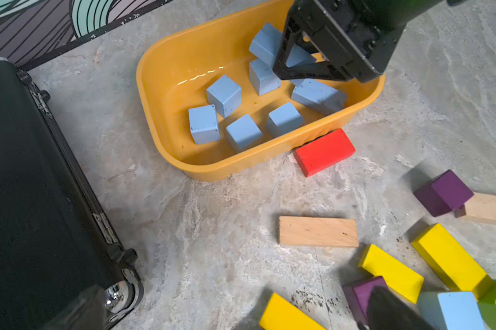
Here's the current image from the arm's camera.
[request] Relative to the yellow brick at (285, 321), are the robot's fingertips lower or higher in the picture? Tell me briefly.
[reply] In the picture, the robot's fingertips appear higher than the yellow brick at (285, 321).
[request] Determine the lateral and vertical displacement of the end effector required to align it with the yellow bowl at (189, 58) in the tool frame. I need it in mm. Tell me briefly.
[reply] Shift 58 mm left and 30 mm up.
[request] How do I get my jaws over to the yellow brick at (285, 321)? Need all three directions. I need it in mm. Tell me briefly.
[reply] Roughly 44 mm right, 144 mm down and 78 mm forward.
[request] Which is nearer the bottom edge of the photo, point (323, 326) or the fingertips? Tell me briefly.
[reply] Point (323, 326) is nearer the bottom of the photo than the fingertips.
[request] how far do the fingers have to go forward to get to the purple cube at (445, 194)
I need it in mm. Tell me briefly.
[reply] 143 mm in the pointing direction.
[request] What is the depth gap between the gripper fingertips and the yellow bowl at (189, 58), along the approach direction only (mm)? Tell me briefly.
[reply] Looks like 278 mm.
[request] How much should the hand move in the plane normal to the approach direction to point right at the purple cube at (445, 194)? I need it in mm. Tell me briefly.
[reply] You'd move 201 mm right and 65 mm down.
